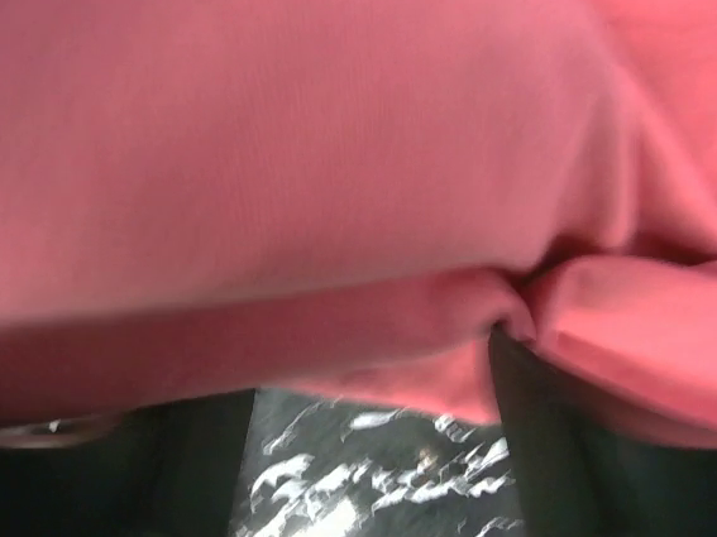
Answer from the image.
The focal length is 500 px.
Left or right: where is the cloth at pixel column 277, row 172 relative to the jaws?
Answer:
left
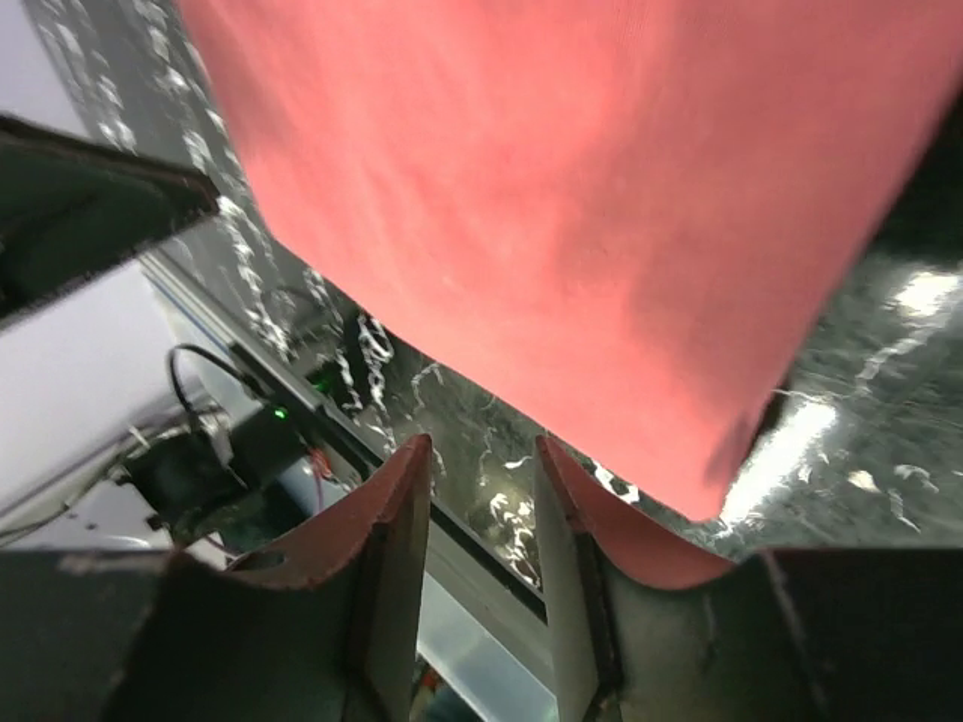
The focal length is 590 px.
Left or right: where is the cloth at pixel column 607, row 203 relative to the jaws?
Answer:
right
